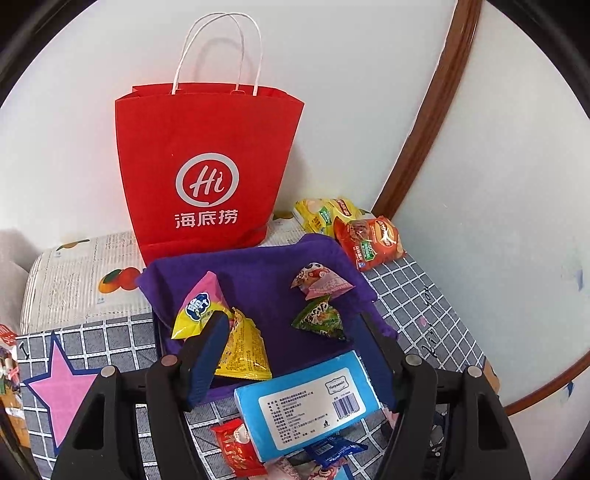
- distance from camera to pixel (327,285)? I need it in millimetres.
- Approx. 345 mm.
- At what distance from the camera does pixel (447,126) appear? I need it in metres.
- Approx. 0.45 m.
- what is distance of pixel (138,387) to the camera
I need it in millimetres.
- Approx. 57 mm.
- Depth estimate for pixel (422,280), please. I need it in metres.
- Approx. 0.49 m.
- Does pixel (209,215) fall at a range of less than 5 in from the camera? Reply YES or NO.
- NO.
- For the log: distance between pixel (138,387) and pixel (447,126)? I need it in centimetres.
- Approx. 76 cm.
